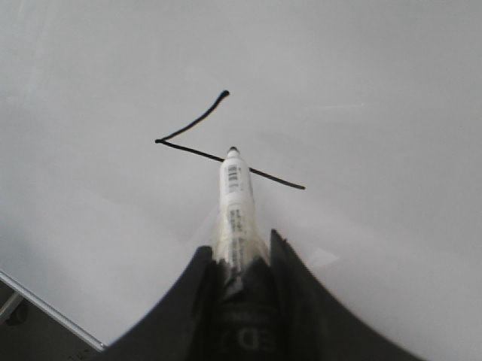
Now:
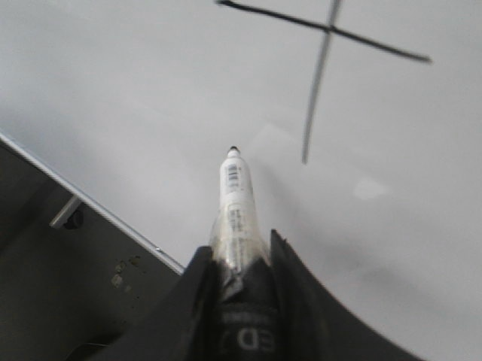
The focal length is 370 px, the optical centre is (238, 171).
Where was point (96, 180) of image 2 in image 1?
[40, 278]
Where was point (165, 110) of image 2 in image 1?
[105, 214]
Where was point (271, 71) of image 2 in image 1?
[189, 185]
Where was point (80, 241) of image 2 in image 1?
[23, 338]
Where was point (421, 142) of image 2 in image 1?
[301, 239]
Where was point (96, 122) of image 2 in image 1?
[41, 224]
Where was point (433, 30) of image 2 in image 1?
[293, 162]
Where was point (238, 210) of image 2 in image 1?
moved
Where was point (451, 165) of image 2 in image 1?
[324, 256]
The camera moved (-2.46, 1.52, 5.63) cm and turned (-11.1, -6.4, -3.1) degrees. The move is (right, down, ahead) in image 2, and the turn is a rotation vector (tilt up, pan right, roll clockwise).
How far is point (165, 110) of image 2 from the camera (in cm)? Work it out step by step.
Same point in image 1: (105, 214)
Lens distortion: small
With the camera's turn undone = (105, 214) rotated by (11.1, 6.4, 3.1) degrees = (150, 136)
Disparity in y = 136 - 110 = 26 px
Pixels from centre = 136 - 171 = -35 px
Depth = (focal length · move down - pixels from centre · move ahead) / disparity = (370 · 1.52 - (-35) · 5.63) / 26 = (562.4 - (-197.05)) / 26 = 759.45 / 26 = 29.2 cm
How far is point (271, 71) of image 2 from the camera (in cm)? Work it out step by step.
Same point in image 1: (189, 185)
Lens distortion: small
With the camera's turn undone = (189, 185) rotated by (11.1, 6.4, 3.1) degrees = (232, 111)
Disparity in y = 111 - 71 = 40 px
Pixels from centre = 111 - 171 = -60 px
Depth = (focal length · move down - pixels from centre · move ahead) / disparity = (370 · 1.52 - (-60) · 5.63) / 40 = (562.4 - (-337.8)) / 40 = 900.2 / 40 = 22.5 cm
